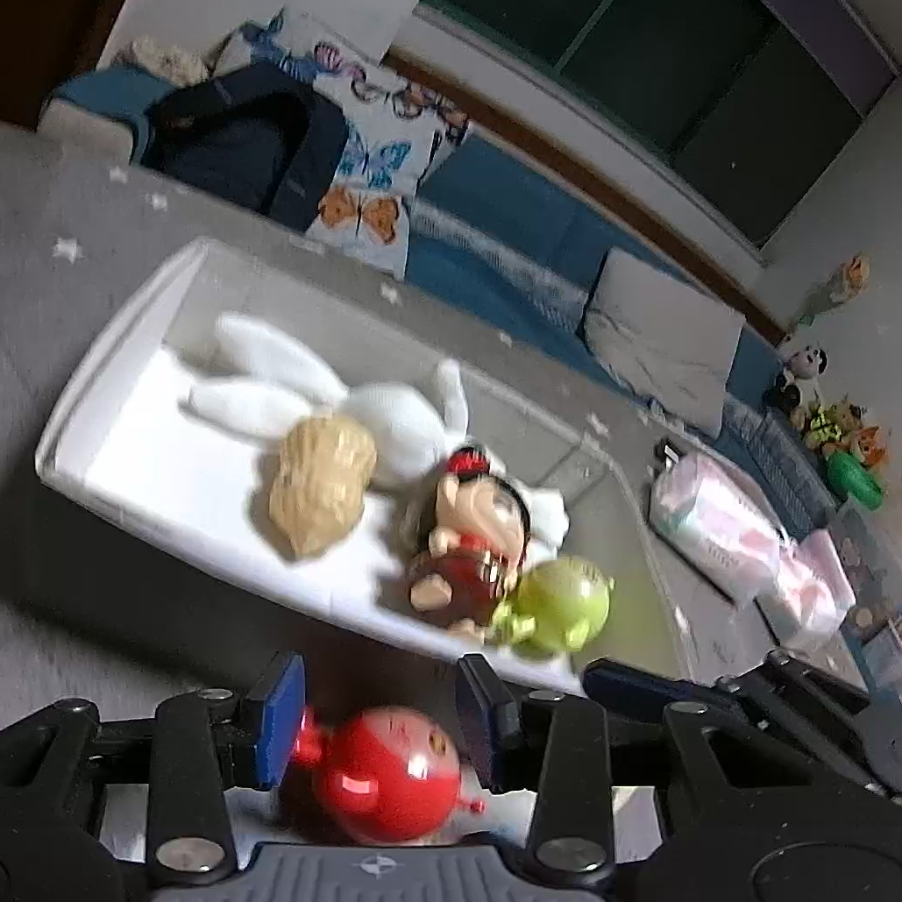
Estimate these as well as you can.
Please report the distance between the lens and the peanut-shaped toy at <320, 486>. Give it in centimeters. 27.8 cm
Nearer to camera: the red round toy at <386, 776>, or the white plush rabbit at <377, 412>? the red round toy
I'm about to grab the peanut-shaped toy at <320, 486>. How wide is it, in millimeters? 39 mm
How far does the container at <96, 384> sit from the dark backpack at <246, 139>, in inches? 43.7 in
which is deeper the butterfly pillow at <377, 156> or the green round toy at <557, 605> the butterfly pillow
